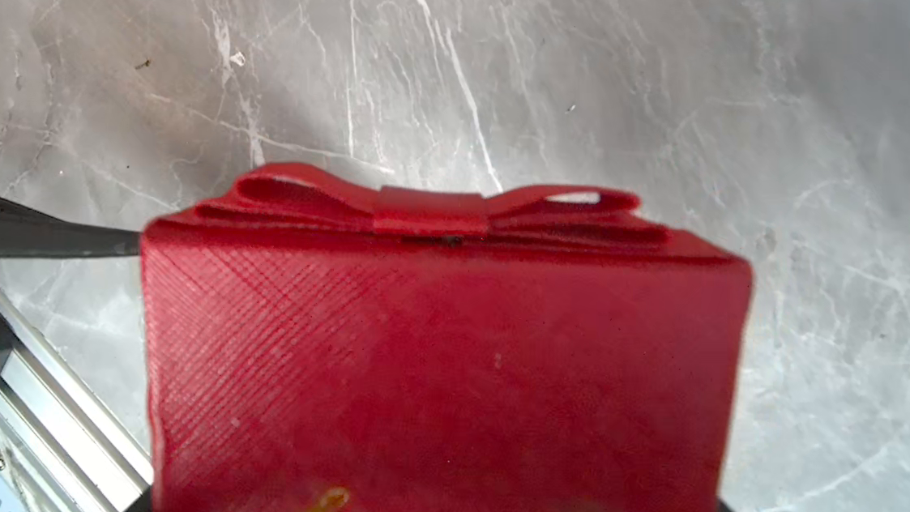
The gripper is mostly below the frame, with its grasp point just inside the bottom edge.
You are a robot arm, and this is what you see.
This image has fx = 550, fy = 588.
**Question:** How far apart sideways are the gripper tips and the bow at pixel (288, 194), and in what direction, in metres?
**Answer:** Left: 0.020 m

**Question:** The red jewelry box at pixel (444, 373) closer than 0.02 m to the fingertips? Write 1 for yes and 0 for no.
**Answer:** 0

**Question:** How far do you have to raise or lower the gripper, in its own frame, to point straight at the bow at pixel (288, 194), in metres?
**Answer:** Up: 0.053 m

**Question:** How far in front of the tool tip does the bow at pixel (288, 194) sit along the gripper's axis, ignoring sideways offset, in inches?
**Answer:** 0.3 in

